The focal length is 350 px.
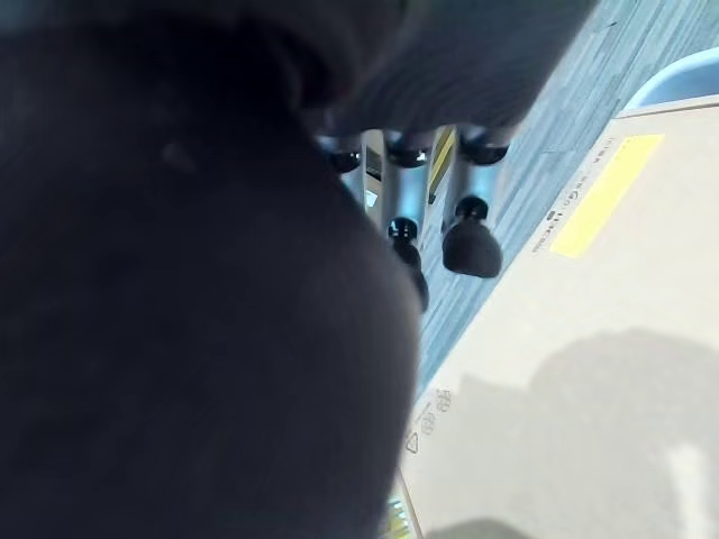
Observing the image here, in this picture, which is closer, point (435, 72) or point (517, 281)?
point (435, 72)

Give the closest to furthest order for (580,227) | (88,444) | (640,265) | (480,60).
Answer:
(88,444)
(480,60)
(640,265)
(580,227)

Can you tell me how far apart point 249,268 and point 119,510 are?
34 millimetres

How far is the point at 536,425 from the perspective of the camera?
0.916 feet

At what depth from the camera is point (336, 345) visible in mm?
55

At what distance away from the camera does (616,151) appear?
320 millimetres

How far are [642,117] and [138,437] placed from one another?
43.1 centimetres

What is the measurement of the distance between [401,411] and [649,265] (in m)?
0.287

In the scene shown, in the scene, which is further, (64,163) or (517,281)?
(517,281)

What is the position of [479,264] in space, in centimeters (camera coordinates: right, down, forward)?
(4.4, -0.8, 11.3)

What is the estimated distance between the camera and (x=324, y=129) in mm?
80

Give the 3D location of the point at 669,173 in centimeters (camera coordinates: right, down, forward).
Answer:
(25.0, -8.9, 26.8)

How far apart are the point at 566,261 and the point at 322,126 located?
316mm

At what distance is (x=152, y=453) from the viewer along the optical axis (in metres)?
0.044

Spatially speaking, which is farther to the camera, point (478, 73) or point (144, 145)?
point (478, 73)

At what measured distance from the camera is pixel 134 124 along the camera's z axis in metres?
0.045

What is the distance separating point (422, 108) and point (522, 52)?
0.020 m

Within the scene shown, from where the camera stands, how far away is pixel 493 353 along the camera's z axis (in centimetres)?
34.7

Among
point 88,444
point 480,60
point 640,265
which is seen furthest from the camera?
point 640,265

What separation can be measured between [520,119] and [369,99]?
41 mm

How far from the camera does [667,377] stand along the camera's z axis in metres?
0.217

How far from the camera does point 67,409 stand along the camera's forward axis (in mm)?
41

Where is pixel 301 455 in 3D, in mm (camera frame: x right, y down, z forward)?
(-6, 24, 51)
